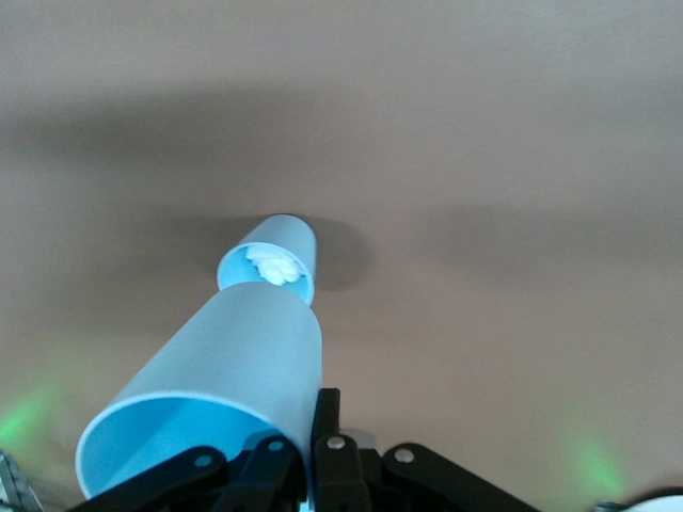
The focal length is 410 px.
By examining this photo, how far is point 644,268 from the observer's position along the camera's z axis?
1.228ft

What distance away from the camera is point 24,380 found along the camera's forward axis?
20.73 inches

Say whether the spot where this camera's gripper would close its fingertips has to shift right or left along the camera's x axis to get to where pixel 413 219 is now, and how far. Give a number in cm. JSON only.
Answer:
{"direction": "right", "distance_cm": 7.3}

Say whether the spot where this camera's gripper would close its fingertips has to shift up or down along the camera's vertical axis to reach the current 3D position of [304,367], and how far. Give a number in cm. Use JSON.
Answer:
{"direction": "up", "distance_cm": 1.9}

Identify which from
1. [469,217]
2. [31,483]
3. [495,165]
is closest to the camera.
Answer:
[495,165]

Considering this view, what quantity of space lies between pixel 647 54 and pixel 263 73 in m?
0.28

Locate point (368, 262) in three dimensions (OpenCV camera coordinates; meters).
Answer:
(0.024, 0.005, 0.401)

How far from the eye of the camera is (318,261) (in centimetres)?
40.4

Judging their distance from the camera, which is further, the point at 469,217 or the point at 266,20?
the point at 469,217

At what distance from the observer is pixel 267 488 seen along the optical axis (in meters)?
0.09

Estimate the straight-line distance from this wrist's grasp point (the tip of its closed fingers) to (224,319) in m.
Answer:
0.05

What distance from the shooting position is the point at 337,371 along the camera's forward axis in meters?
0.47

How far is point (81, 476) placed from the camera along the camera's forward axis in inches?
4.95

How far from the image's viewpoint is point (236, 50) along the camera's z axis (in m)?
0.32

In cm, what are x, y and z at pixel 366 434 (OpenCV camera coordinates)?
(2.8, 22.3, 51.9)

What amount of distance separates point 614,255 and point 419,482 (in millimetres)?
360

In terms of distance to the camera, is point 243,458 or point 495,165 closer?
point 243,458

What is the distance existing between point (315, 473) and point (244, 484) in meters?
0.02

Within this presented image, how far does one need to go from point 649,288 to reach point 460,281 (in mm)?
175

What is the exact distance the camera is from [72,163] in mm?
376

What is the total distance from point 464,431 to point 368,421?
11.7cm

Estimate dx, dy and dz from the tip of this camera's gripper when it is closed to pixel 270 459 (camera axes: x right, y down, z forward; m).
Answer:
(-0.009, -0.006, -0.054)

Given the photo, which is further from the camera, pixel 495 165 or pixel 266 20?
pixel 495 165

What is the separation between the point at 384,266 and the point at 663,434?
38.9 centimetres

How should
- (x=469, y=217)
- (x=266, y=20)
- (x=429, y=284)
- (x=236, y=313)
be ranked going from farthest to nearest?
(x=429, y=284)
(x=469, y=217)
(x=266, y=20)
(x=236, y=313)

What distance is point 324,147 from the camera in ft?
1.15

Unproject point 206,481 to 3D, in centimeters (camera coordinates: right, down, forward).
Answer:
(-3.5, 5.7, 10.3)
